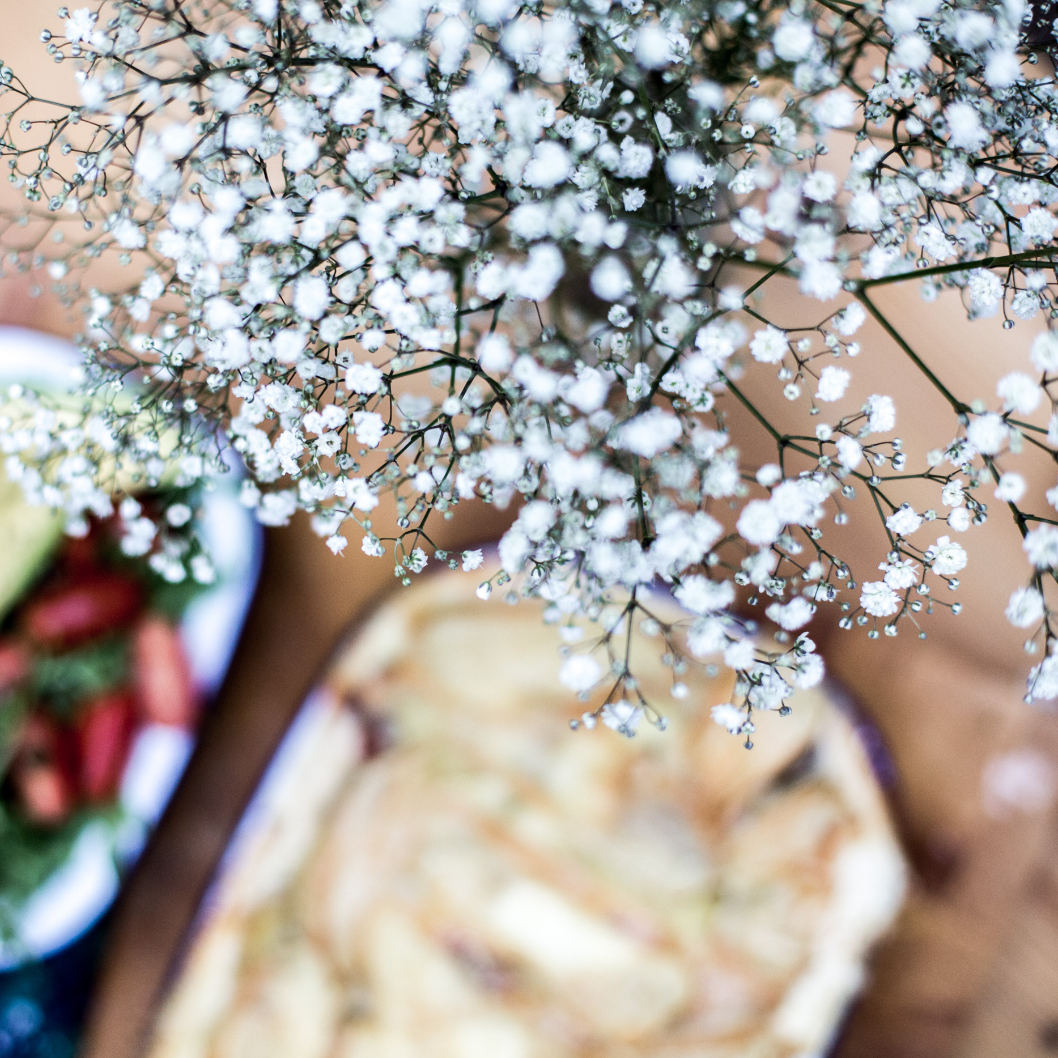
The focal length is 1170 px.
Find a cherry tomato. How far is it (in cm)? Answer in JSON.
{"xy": [81, 610], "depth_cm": 35.0}
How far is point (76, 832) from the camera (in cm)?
35.6
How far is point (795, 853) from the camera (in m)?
0.31
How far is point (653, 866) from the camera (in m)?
0.33
